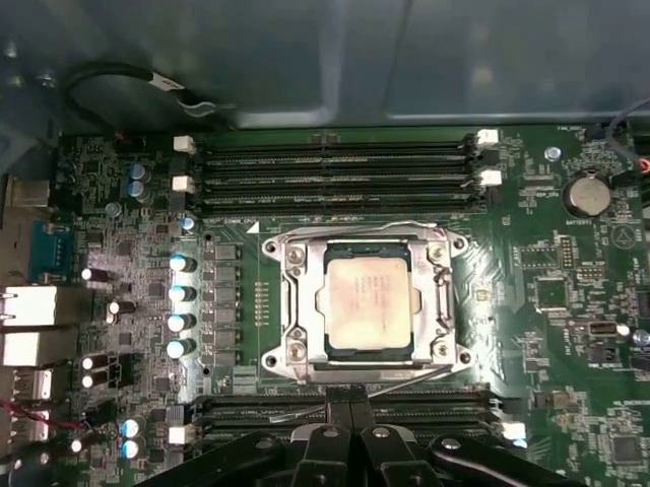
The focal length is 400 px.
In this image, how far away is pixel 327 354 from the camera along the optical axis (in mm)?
191

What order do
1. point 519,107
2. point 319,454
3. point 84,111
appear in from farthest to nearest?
1. point 519,107
2. point 84,111
3. point 319,454

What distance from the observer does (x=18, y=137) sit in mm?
154

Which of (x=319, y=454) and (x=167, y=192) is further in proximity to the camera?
(x=167, y=192)

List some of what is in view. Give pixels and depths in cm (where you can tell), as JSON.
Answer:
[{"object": "thin wire lever", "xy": [393, 223]}, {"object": "cpu cover", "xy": [446, 304], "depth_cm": 19.3}, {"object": "coin battery", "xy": [590, 193], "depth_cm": 19.9}]

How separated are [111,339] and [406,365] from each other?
145mm

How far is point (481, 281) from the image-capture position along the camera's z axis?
200mm

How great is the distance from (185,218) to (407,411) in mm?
141

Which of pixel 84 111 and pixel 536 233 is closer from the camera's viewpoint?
pixel 84 111

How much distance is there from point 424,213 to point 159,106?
5.42 inches

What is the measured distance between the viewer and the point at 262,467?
0.323ft

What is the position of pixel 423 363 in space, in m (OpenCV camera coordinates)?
(0.047, 0.055, 0.190)

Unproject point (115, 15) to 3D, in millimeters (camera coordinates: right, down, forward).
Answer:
(-68, -76, 131)

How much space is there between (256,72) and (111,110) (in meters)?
0.074

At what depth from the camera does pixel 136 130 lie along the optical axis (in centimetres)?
20.9

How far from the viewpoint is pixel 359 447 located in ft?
0.368

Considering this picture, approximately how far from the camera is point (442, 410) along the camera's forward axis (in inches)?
7.46

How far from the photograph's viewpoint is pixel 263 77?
171 mm
